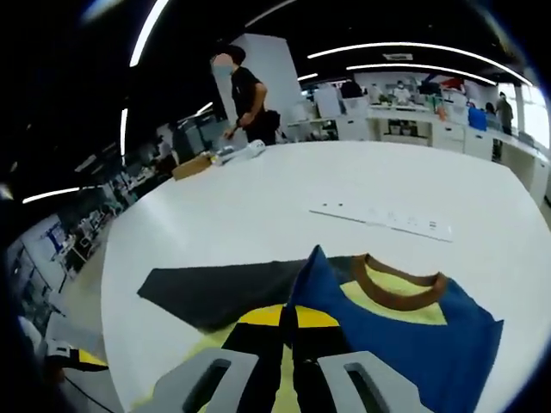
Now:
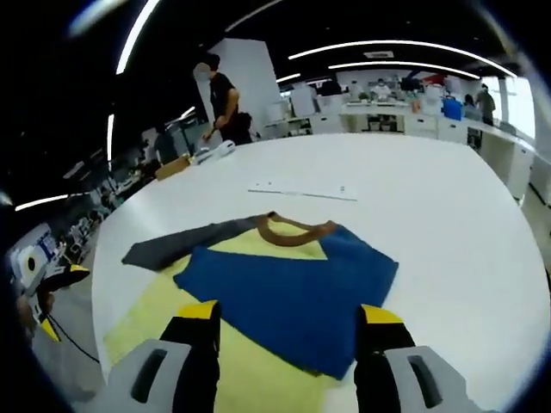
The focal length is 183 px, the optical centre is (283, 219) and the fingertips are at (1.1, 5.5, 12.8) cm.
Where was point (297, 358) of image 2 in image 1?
out of view
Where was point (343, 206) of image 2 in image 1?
[436, 248]
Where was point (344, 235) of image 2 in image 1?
[456, 291]
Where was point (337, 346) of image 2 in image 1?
out of view
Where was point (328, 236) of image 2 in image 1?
[444, 294]
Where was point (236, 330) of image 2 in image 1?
out of view
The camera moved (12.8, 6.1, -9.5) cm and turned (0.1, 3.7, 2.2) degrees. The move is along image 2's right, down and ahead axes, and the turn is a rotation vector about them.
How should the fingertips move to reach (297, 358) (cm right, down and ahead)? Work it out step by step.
Same point in image 1: out of view, so can't triangulate
Depth ≈ 13.5 cm
Right of the camera ≈ 1.3 cm
Down from the camera ≈ 13.0 cm
From the fingertips = (right, down, depth) - fingertips = (1.3, 13.0, 13.5) - (1.1, 5.5, 12.8) = (0.2, 7.5, 0.7) cm
Would the fingertips close on that exact spot? no
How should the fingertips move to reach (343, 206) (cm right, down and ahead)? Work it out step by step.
Same point in image 1: (436, 248)
Lens distortion: too large to triangulate
Depth ≈ 30.9 cm
Right of the camera ≈ 10.6 cm
Down from the camera ≈ -2.3 cm
From the fingertips = (right, down, depth) - fingertips = (10.6, -2.3, 30.9) - (1.1, 5.5, 12.8) = (9.5, -7.8, 18.1) cm
Would the fingertips close on that exact spot? no
